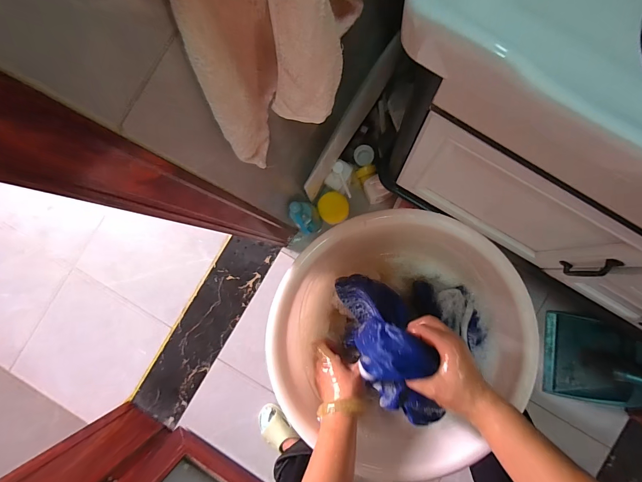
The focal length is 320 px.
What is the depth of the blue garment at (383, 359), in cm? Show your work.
Opposite edges: (350, 276), (432, 423)
Real size ≈ 22.4 cm
Apparent size = √((432 − 350)² + (423 − 276)²) = 168 px
Distance = focal length × real size ÷ apparent size = 320 × 22.4 ÷ 168 = 42.7 cm
